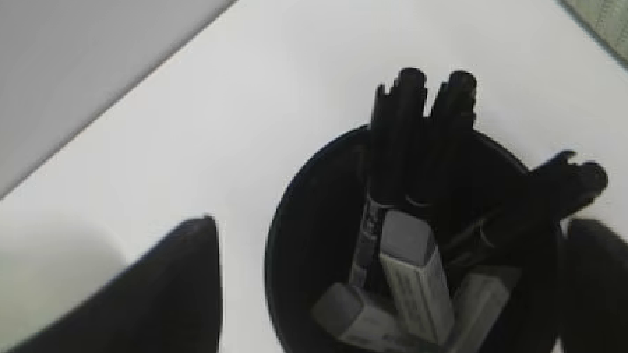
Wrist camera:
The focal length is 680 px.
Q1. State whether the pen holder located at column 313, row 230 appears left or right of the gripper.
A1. left

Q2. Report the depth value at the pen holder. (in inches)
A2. 8.1

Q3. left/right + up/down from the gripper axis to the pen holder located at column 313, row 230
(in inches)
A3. left 0.8, then down 1.7

